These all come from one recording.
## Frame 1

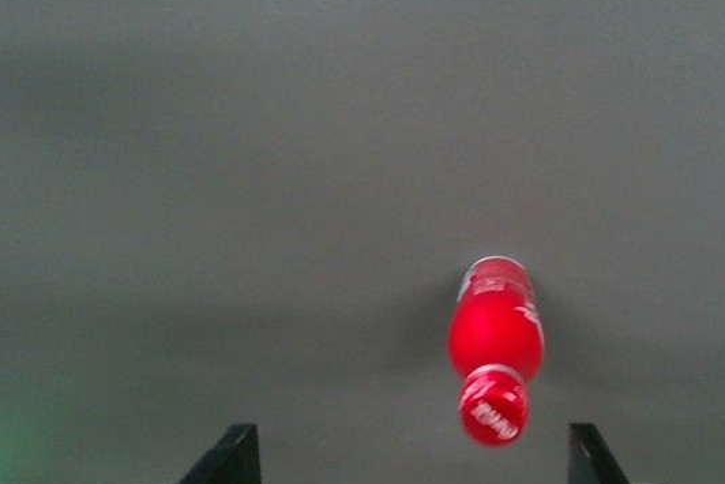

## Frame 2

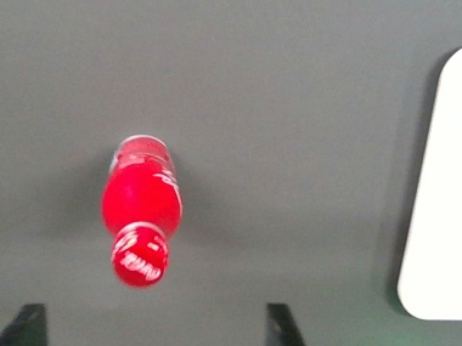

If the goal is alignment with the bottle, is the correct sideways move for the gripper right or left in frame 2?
Left.
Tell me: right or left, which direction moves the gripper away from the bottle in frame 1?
Left.
